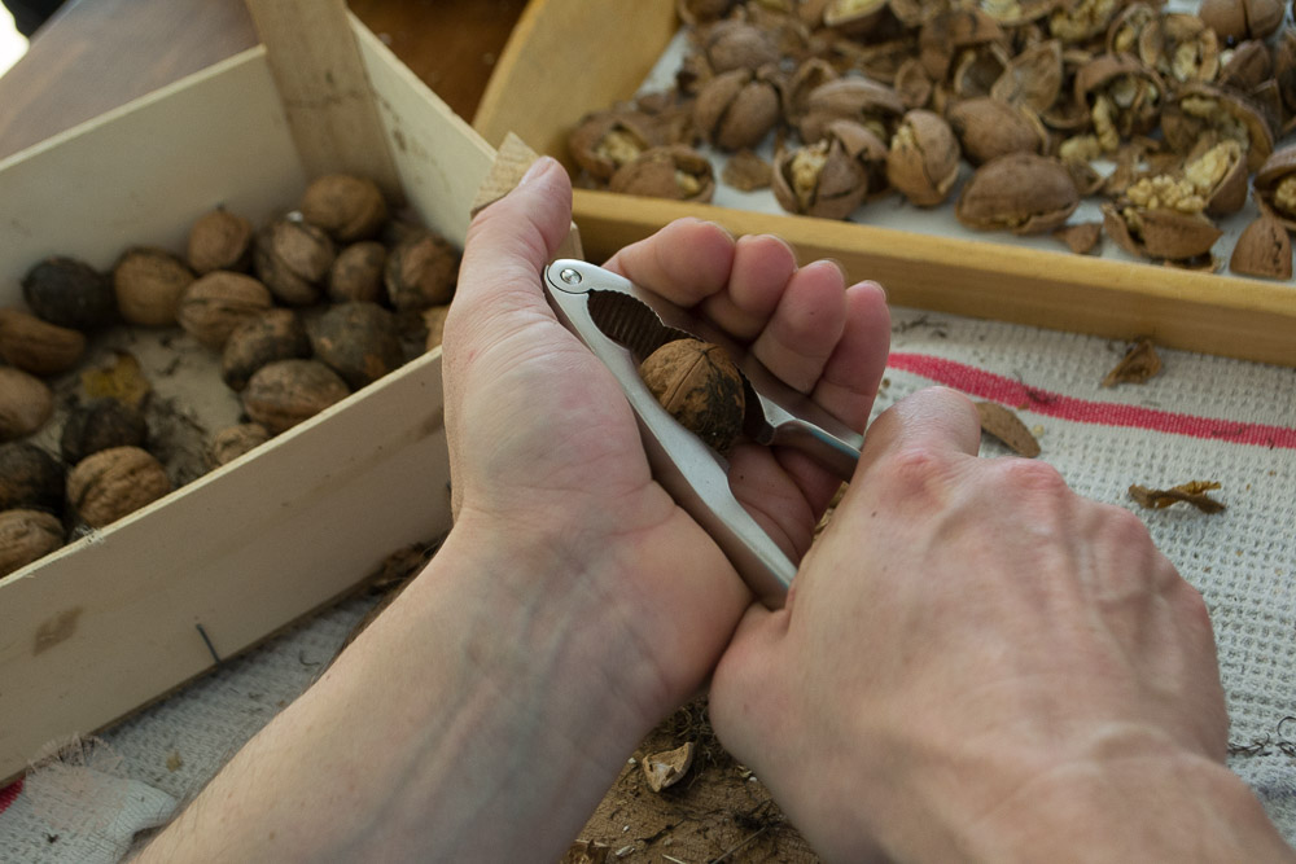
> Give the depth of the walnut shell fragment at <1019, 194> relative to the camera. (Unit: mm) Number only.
525
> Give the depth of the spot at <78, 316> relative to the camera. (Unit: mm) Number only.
530
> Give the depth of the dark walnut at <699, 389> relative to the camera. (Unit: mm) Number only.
365
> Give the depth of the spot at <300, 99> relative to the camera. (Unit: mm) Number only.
554
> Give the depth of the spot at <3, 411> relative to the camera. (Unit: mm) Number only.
504
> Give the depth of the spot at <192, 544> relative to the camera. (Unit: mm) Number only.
418
